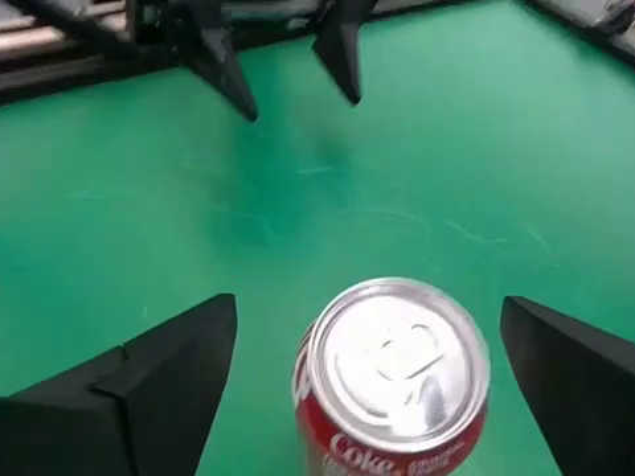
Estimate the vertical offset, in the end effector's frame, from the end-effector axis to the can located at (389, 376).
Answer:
1.8 cm down.
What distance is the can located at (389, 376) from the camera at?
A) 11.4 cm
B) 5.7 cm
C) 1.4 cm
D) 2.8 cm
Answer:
A
